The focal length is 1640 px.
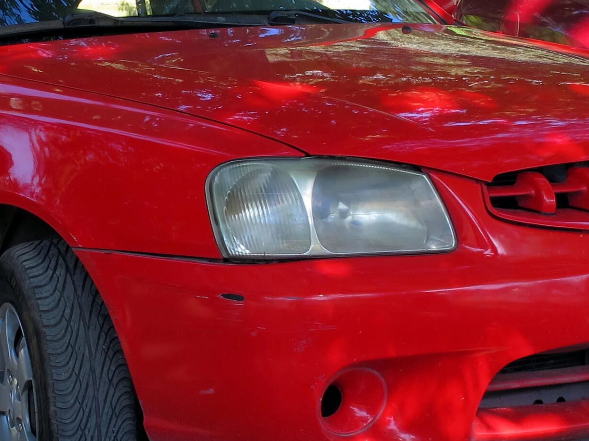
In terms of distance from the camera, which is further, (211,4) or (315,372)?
(211,4)

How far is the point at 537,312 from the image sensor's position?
3.27 metres

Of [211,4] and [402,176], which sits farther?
[211,4]

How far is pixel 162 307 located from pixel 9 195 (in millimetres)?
488

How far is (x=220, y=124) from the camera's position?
327 cm

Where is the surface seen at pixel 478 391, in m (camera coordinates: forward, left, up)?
(3.30, -0.36, -0.34)

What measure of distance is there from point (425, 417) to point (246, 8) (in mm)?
1469

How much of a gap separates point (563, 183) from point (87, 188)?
3.19 feet

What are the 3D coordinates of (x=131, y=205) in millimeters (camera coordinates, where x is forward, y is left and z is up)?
(3291, 327, 30)

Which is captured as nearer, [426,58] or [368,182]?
[368,182]

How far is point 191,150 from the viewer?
324cm

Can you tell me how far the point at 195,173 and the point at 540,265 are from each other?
699 mm

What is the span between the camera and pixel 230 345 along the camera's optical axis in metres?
3.19

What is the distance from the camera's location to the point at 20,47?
12.7 feet

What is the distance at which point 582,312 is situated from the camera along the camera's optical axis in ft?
10.9

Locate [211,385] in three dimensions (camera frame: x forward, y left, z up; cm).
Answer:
(324, 16, -32)

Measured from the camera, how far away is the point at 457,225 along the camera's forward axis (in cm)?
325

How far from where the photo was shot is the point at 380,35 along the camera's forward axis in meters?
4.21

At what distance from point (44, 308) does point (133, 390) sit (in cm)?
26

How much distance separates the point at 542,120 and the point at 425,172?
33cm

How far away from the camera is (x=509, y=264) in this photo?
10.7ft
